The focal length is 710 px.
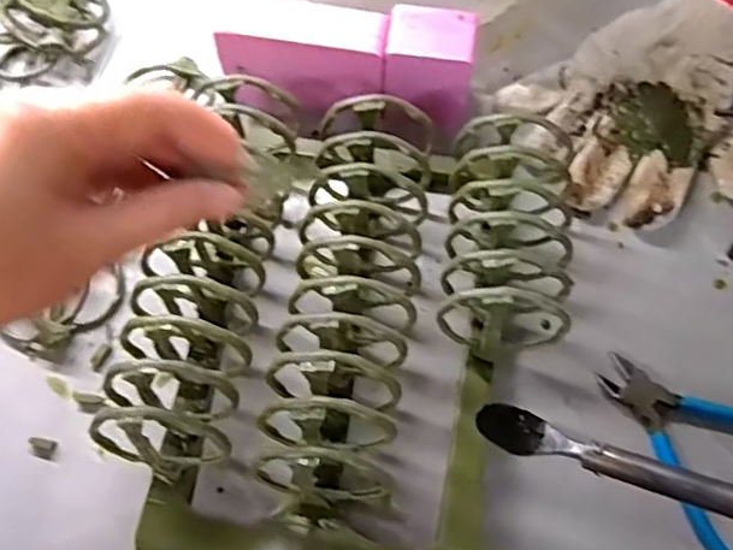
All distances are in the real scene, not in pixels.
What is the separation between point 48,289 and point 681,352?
36.6cm

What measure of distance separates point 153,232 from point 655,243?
0.33 metres

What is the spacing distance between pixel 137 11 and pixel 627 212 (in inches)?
14.99

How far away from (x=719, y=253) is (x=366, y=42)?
261 millimetres

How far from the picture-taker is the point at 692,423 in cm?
42.5

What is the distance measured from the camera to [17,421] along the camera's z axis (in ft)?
1.38

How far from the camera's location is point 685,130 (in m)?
0.50

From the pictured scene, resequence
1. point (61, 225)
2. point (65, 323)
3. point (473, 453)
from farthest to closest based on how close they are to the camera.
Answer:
point (65, 323) > point (473, 453) > point (61, 225)

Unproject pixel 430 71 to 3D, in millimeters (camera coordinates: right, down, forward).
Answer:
(39, -126, 461)

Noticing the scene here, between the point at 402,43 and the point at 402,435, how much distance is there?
23.9cm

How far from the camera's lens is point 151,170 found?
0.960 ft

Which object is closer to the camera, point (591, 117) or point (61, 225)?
point (61, 225)

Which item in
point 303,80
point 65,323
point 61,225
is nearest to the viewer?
point 61,225

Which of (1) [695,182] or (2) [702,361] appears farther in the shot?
(1) [695,182]

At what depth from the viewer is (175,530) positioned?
354mm

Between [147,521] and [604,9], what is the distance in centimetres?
49.8

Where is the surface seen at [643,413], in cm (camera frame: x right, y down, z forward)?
(16.2, 8.2, 41.7)

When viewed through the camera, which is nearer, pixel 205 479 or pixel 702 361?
pixel 205 479

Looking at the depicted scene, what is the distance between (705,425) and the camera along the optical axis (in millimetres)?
426

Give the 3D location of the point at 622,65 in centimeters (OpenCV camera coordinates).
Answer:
(17.7, -14.3, 51.6)

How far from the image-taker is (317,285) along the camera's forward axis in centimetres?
36.6

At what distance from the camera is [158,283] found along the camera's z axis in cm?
36.4

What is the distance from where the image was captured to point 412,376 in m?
0.43
